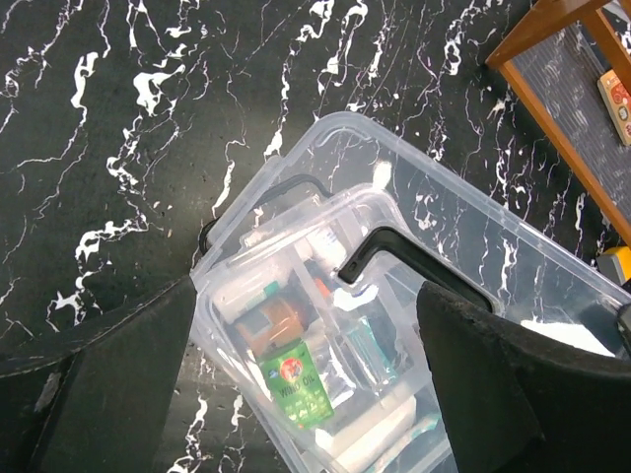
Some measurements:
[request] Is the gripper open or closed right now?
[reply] It's open.
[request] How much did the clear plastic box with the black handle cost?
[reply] The photo can't tell us what it cost.
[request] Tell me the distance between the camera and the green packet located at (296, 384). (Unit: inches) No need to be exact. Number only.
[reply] 10
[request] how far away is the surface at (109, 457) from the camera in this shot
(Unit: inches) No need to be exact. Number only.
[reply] 3
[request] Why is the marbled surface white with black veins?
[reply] It's actually black with white veins.
